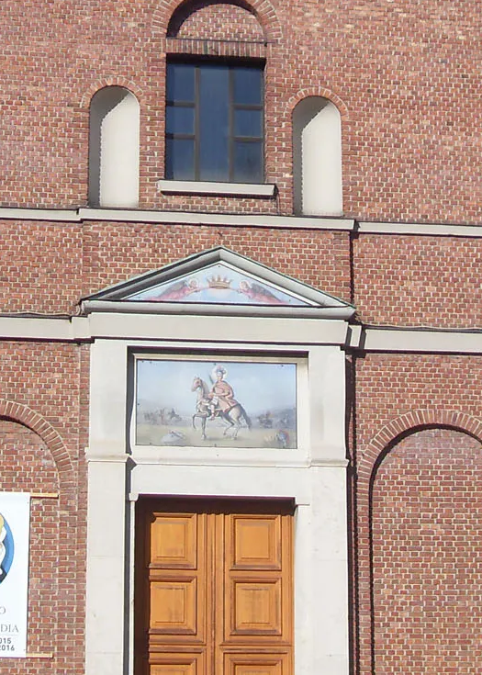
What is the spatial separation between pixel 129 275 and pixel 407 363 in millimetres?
3264

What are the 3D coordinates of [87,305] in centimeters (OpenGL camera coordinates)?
(-166, 35, -1728)

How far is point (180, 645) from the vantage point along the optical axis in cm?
1743

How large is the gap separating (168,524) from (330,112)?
16.9 ft

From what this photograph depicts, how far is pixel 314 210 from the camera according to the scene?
1856 centimetres

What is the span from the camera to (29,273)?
1765 cm

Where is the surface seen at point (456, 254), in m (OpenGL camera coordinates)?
(2.47, 0.95, -18.41)

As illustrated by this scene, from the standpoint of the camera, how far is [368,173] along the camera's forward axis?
18.5m

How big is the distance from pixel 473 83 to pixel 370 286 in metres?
2.86

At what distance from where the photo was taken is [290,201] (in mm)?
18298

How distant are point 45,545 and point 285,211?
15.0ft

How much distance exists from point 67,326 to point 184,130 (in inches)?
111

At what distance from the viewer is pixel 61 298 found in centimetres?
1766

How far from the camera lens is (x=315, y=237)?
18.1 m

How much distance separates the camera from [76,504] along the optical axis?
56.7 ft

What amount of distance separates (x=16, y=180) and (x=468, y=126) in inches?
211

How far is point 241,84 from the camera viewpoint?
18758 mm

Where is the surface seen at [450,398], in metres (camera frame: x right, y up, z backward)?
(2.34, -0.67, -18.08)
